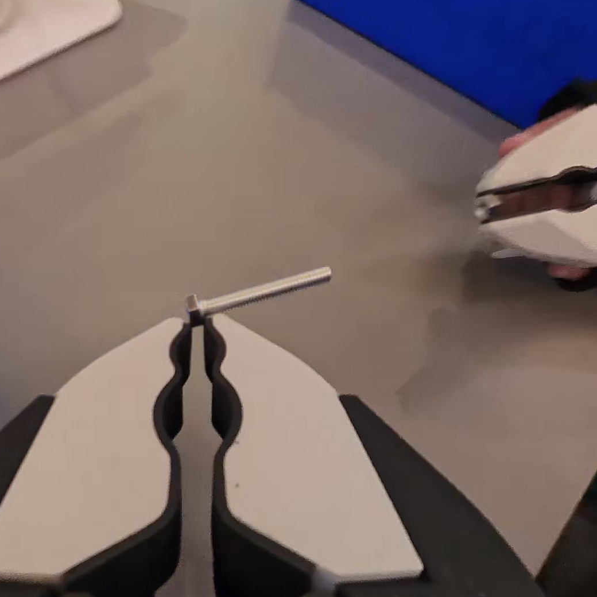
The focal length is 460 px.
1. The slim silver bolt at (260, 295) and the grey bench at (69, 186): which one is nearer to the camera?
The slim silver bolt
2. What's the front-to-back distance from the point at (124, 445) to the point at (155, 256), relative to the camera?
8.8 inches
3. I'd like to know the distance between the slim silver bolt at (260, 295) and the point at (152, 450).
2.8 inches
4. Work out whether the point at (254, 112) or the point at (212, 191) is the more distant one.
The point at (254, 112)
